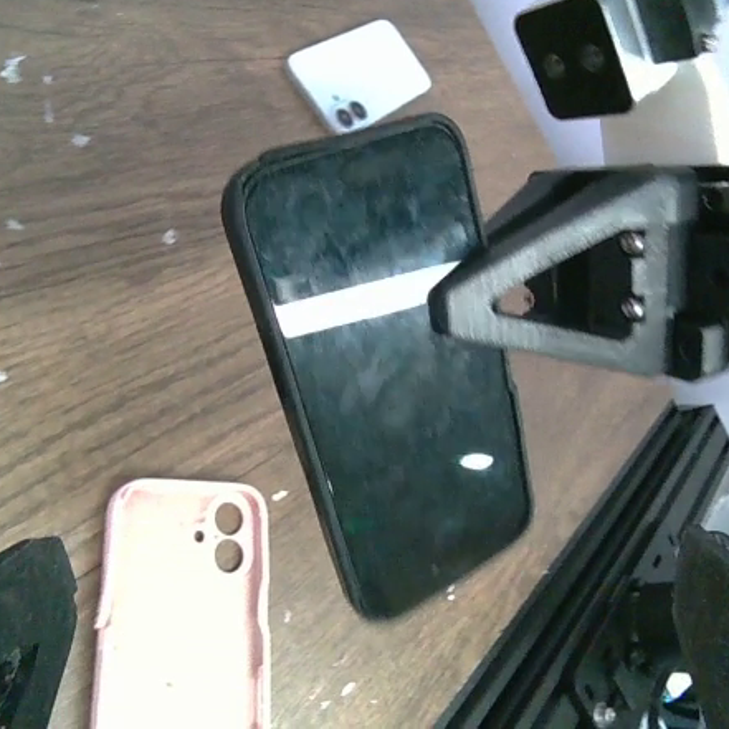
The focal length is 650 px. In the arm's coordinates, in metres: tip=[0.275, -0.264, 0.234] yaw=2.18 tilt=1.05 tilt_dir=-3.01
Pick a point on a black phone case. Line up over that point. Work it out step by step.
Black phone case: pixel (235, 195)
Going straight down, the gripper lands at: (20, 620)
Error right in the picture: about -0.007 m (measured in the arm's xy plane; from this camera angle, the point appears right of the landing spot)
Error up in the picture: about 0.091 m
Picture right, in the arm's axes = (cos(yaw), sin(yaw)) = (cos(2.18), sin(2.18)) = (-0.572, 0.820)
Picture up, in the arm's axes = (-sin(yaw), cos(yaw)) = (-0.820, -0.572)
Move = error right * picture right + error up * picture up = -0.007 * (-0.572, 0.820) + 0.091 * (-0.820, -0.572) = (-0.071, -0.058) m
Target = tip + move = (0.275, -0.264) + (-0.071, -0.058) = (0.204, -0.322) m
Length of the move = sqrt((-0.071)^2 + (-0.058)^2) = 0.092 m
Lined up before moving (within 0.02 m)? 0.092 >= 0.02, so no
